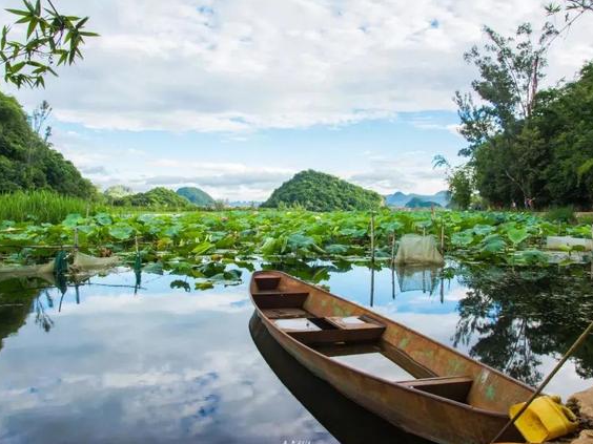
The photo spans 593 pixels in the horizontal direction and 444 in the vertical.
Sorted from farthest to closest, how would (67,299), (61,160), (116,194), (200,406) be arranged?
(116,194) → (61,160) → (67,299) → (200,406)

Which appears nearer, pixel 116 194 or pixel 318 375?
pixel 318 375

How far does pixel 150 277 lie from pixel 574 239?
7.09m

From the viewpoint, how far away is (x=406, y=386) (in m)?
2.29

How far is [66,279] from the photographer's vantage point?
6.58 metres

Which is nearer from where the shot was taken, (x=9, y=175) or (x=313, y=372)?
(x=313, y=372)

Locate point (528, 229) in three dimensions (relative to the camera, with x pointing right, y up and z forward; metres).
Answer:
(4.58, -0.15, 10.02)

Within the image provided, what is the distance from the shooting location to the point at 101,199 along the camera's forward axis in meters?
32.8

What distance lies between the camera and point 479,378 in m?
2.53

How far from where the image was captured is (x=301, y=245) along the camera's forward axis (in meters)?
7.95

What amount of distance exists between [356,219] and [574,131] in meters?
10.4

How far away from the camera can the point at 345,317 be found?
13.3 feet

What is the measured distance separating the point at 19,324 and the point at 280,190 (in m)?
38.2

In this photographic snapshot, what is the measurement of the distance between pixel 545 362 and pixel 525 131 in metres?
19.2

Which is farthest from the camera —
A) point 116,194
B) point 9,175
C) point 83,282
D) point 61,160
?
point 116,194

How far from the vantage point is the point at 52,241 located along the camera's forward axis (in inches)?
312

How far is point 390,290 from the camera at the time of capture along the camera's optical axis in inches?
241

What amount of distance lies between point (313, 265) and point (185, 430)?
226 inches

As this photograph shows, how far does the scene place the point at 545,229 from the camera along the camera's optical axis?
9883mm

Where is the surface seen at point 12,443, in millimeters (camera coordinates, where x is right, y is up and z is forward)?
(-1344, -1048, 2393)

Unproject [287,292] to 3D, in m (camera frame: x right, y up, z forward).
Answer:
(-0.09, -0.69, 4.94)

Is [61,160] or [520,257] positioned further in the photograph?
[61,160]

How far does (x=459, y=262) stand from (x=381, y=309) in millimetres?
3708
